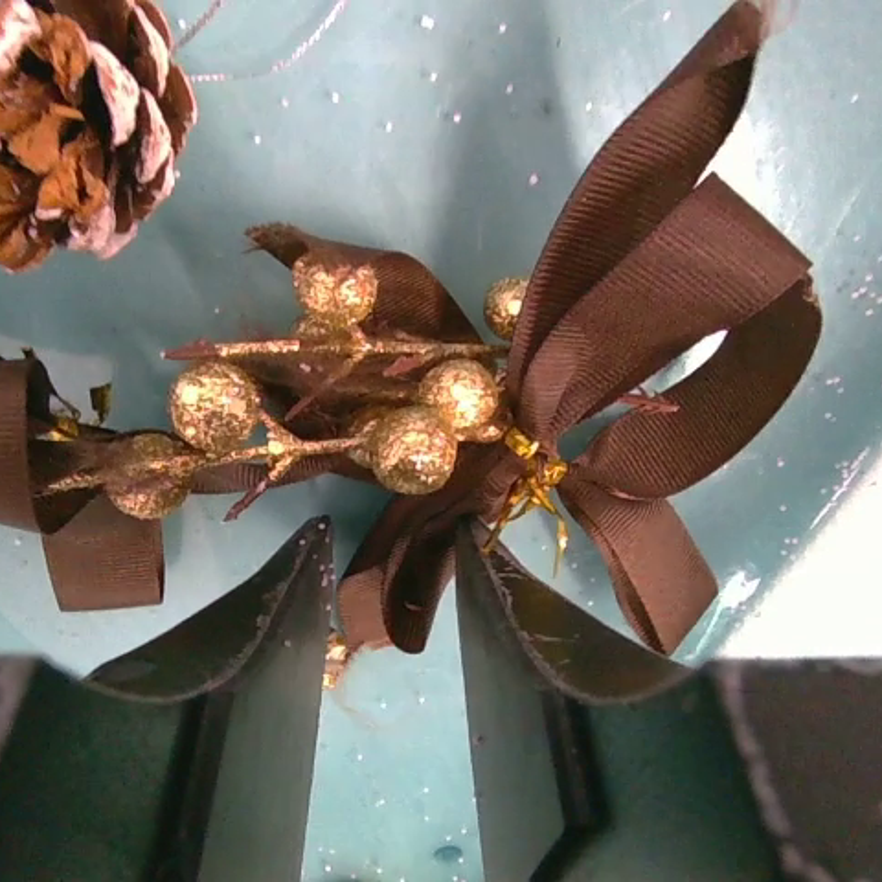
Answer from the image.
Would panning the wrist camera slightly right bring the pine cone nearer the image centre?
no
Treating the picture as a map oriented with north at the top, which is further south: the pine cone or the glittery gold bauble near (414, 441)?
the glittery gold bauble
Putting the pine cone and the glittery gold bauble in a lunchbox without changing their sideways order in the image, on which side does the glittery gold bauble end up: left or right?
right
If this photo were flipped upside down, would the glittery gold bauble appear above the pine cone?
yes
